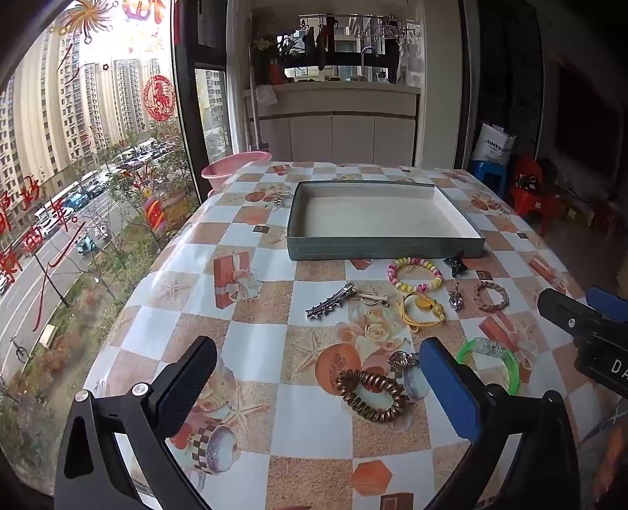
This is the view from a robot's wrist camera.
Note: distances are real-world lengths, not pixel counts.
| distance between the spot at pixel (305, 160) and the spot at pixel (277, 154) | 205 millimetres. |
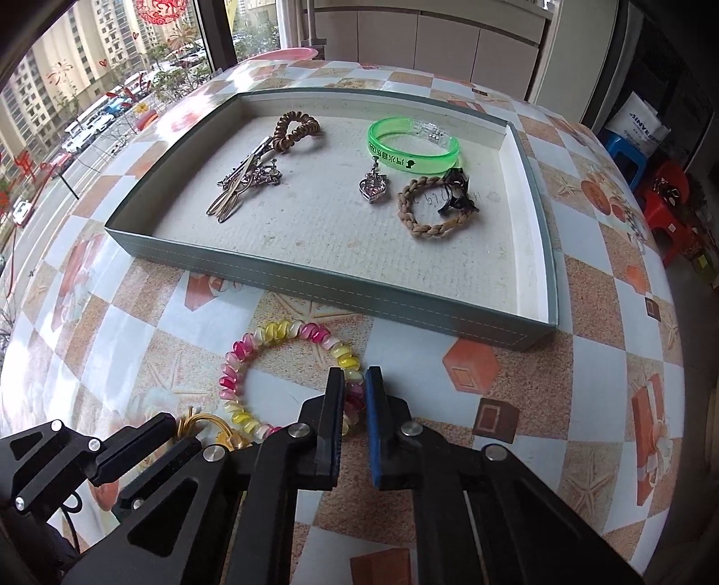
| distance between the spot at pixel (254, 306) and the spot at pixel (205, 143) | 195 millimetres. |
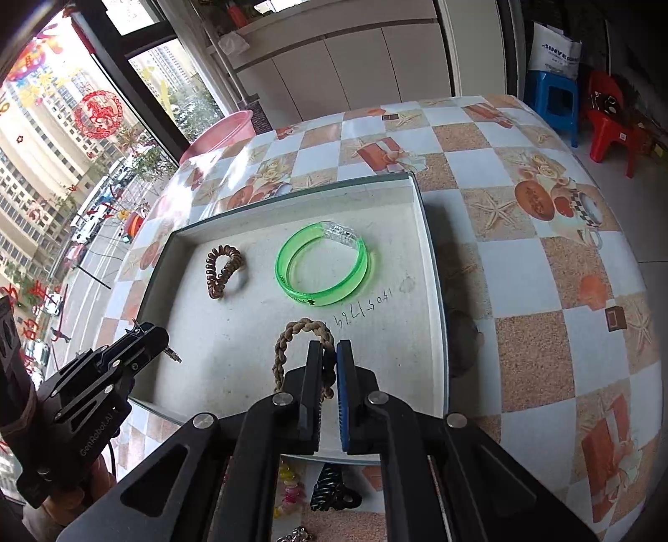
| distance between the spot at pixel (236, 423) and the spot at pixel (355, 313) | 128 millimetres. |
